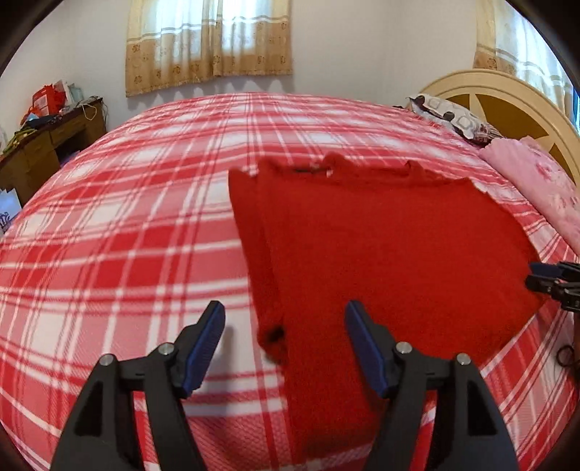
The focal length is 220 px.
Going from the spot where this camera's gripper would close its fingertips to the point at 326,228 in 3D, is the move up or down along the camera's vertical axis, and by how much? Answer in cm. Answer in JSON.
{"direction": "up", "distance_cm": 5.0}

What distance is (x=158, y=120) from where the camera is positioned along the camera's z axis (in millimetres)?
541

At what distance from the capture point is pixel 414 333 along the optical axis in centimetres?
11.6

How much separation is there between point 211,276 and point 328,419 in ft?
0.40

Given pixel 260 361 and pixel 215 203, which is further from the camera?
pixel 215 203

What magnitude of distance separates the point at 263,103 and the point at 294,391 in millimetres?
802

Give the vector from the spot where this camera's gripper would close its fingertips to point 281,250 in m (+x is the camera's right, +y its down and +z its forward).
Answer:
(-0.001, -0.032, 0.024)

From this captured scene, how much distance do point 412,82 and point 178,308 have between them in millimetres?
2155

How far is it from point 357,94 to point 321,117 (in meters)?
1.73

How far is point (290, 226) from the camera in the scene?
0.567ft

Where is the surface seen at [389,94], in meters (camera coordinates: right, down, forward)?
(1.035, -1.488, 1.586)

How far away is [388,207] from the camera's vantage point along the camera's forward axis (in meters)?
0.21

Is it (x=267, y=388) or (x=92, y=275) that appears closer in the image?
(x=267, y=388)

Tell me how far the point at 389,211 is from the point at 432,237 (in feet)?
0.17

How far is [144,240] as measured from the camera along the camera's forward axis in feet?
0.58

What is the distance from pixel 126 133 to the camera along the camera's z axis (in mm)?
473

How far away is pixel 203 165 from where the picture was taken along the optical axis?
28.0cm

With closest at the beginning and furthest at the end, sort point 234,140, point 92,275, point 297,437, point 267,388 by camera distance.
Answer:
1. point 297,437
2. point 267,388
3. point 92,275
4. point 234,140

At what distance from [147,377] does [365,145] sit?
445mm

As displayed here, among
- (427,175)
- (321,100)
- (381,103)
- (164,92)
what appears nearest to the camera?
(427,175)

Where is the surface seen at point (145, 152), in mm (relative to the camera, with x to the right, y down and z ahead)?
(-256, -177, 328)

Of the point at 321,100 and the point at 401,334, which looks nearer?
the point at 401,334

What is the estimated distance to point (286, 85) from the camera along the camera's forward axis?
159.1 centimetres

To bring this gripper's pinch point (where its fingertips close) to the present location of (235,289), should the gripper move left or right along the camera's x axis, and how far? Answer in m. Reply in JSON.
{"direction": "left", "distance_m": 0.033}

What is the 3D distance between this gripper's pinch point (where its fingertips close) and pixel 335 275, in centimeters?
4.2

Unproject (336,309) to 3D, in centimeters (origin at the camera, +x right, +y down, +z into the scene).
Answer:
(3.2, 3.8, 12.8)

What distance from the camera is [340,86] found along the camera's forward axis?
63.87 inches
